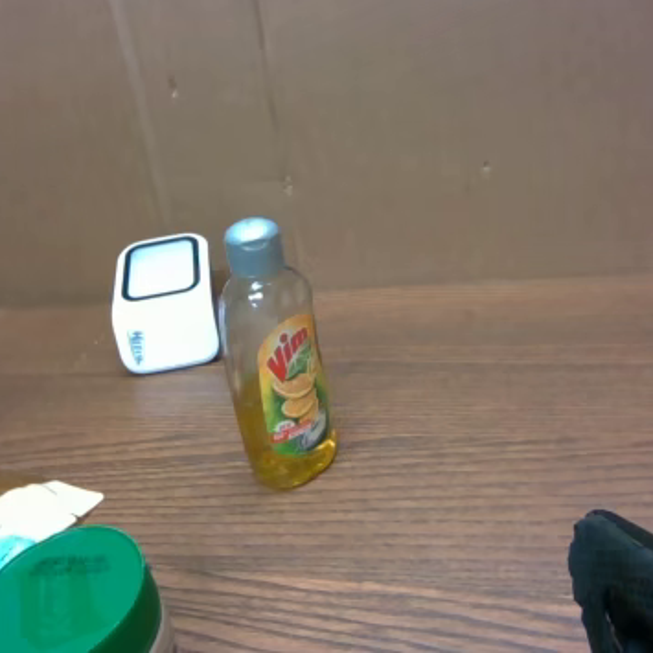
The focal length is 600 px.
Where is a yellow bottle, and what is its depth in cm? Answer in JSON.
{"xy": [265, 302], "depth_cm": 33.0}
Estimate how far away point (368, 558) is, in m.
0.31
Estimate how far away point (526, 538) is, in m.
0.31
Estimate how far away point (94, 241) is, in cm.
68.9
